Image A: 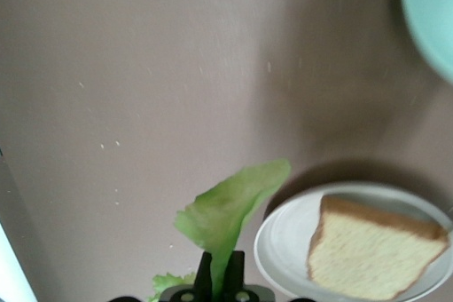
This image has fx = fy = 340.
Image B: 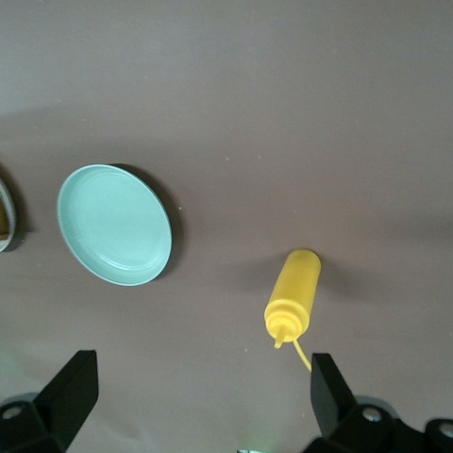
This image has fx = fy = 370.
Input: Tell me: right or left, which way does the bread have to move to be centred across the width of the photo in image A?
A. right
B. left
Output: B
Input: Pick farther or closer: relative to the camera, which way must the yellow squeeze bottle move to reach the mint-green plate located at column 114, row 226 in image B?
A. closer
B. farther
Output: B
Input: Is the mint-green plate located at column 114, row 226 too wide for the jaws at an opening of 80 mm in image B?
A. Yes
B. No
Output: A
